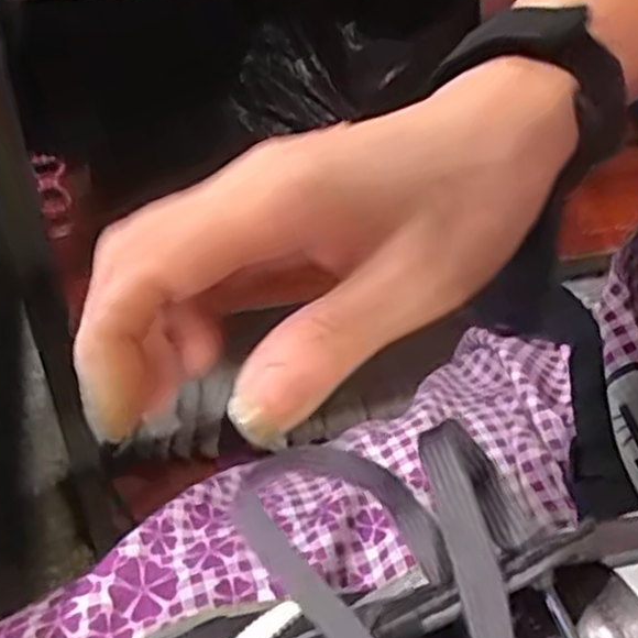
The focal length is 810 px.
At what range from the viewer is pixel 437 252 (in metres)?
0.19

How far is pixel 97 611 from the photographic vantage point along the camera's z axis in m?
0.29

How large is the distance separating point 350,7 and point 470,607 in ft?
1.64

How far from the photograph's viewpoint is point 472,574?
0.18m

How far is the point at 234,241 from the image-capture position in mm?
188

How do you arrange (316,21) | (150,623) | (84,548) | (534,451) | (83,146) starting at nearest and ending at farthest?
1. (150,623)
2. (534,451)
3. (316,21)
4. (83,146)
5. (84,548)

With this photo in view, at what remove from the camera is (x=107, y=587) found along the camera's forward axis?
30.2cm

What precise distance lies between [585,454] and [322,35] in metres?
0.40

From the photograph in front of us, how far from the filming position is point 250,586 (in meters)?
0.31

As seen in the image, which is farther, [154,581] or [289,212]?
[154,581]

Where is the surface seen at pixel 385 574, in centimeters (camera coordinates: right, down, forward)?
(2.5, 9.4, 31.4)

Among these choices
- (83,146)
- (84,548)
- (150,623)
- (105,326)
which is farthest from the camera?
(84,548)

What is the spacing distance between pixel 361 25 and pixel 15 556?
33.85 inches

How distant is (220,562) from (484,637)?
0.16m

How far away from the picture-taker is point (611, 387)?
313 mm

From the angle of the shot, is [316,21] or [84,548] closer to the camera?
[316,21]

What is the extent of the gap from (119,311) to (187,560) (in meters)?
0.17

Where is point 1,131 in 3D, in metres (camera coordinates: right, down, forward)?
(-0.201, -0.119, 0.505)

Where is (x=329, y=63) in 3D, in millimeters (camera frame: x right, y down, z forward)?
(8, -202, 619)

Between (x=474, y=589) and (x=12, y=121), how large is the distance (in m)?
0.43

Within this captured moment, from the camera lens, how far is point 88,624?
0.29 metres

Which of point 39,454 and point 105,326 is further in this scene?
point 39,454

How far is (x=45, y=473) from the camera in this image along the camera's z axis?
1084mm
